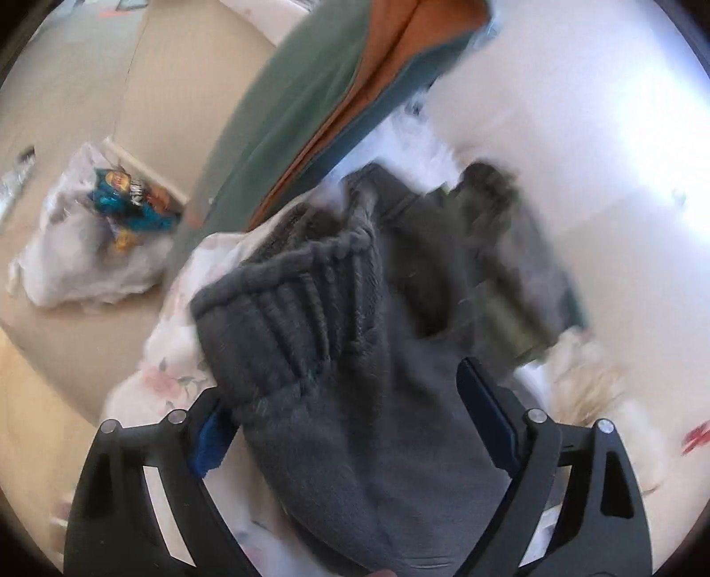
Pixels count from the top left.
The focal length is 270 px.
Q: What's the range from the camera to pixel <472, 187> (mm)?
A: ~394mm
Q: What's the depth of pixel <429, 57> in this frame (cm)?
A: ~9.8cm
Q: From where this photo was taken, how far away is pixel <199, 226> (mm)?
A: ~222mm
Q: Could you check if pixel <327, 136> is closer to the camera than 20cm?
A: Yep
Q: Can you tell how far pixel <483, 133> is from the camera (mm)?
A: ~1129mm
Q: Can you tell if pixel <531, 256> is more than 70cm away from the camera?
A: Nope
